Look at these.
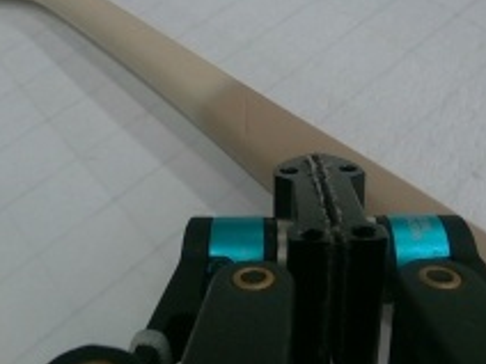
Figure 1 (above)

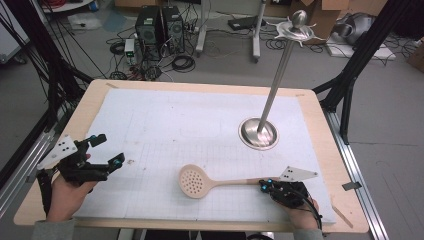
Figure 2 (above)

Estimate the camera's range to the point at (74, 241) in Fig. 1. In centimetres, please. Along the camera's viewing axis, the point at (74, 241) in Fig. 1 is 12.8cm out.
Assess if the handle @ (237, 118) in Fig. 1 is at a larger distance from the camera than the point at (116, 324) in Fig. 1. yes
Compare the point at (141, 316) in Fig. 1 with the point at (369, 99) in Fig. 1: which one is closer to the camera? Between the point at (141, 316) in Fig. 1 and the point at (369, 99) in Fig. 1, the one closer to the camera is the point at (141, 316) in Fig. 1.
